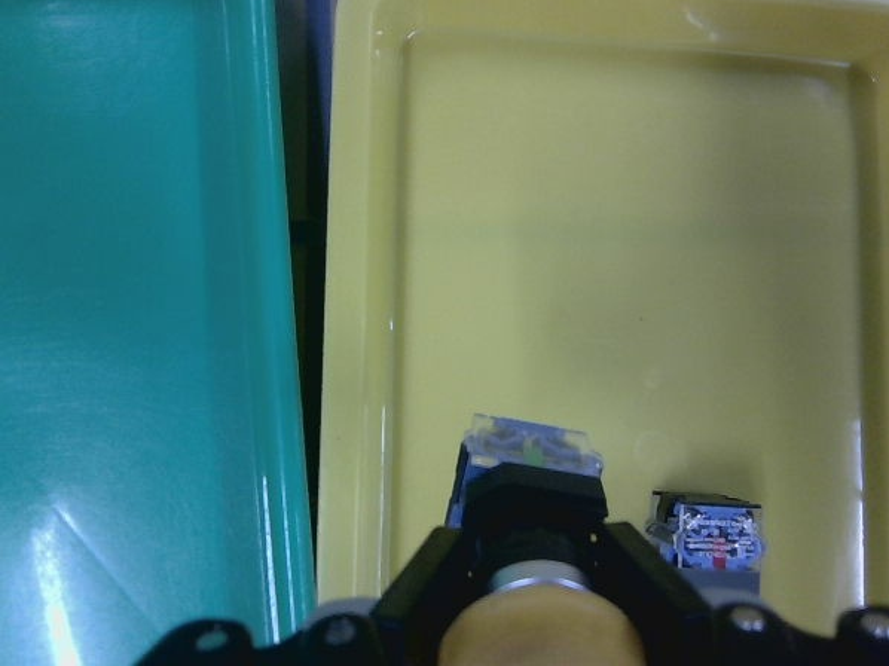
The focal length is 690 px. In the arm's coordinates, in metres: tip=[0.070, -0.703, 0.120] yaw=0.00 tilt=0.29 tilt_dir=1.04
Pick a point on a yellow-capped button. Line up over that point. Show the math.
Yellow-capped button: pixel (528, 547)
Going straight down, the gripper lands at: (468, 497)
Gap right in the image ≈ -0.004 m
Gap up in the image ≈ 0.007 m (as if seen from straight overhead; perspective puts the point's pixel below the landing spot)
Image right, in the arm's axes = (cos(yaw), sin(yaw)) = (cos(0.00), sin(0.00)) = (1.000, 0.000)
Image up, in the arm's axes = (-sin(yaw), cos(yaw)) = (0.000, 1.000)
Move = gap right · image right + gap up · image up = -0.004 · (1.000, 0.000) + 0.007 · (0.000, 1.000) = (-0.004, 0.007) m
Target = tip + move = (0.070, -0.703) + (-0.004, 0.007) = (0.066, -0.696) m
Distance to move = √((-0.004)² + 0.007²) = 0.008 m
Already lined up (within 0.02 m)? 0.008 < 0.02, so yes
